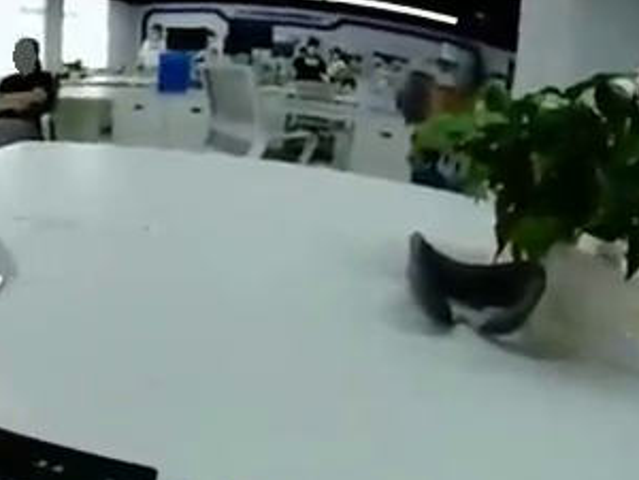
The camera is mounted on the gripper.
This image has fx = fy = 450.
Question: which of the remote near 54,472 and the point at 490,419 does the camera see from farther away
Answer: That's the point at 490,419.

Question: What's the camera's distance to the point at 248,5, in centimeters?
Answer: The depth is 516.5 cm.

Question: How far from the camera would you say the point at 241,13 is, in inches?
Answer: The depth is 204.9 in.

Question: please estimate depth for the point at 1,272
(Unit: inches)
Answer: 6.7 in.

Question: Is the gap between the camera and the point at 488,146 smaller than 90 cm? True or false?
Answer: True.

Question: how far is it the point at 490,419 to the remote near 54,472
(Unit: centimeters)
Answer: About 34.6 cm.

